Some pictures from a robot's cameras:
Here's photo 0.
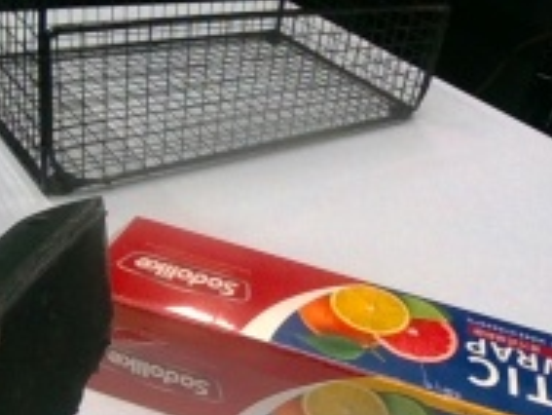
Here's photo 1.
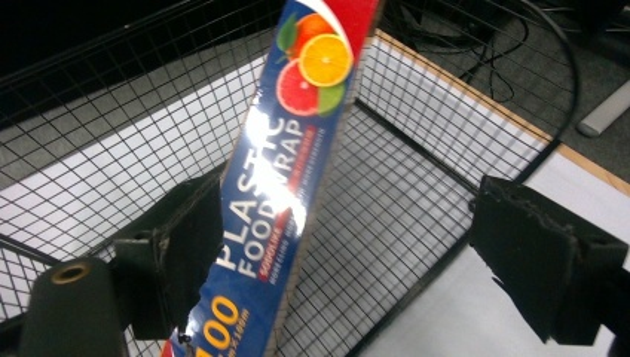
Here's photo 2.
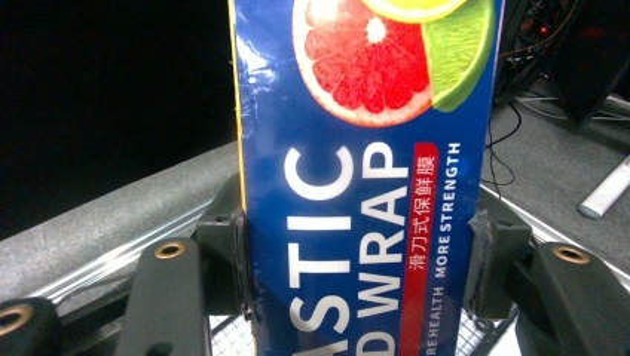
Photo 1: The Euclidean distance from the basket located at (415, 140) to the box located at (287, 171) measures 21.1 cm.
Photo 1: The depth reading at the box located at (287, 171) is 16.7 cm.
